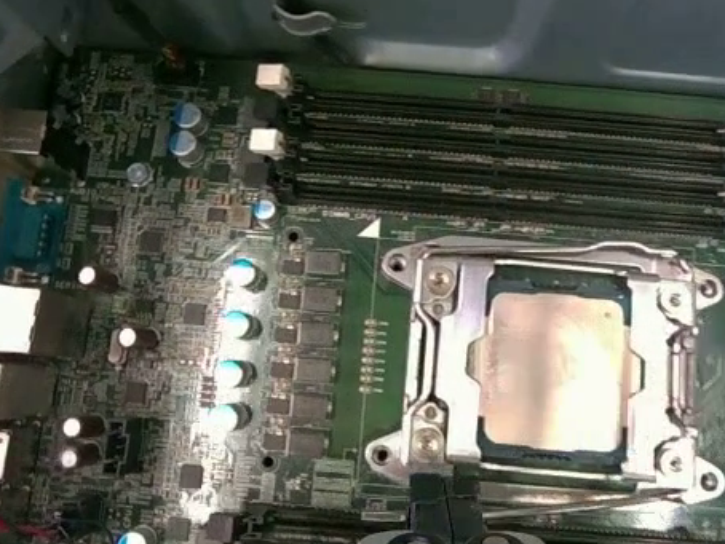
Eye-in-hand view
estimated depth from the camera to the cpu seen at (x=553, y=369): 176 millimetres
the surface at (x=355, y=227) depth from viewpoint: 193 millimetres
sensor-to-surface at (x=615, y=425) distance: 173 millimetres
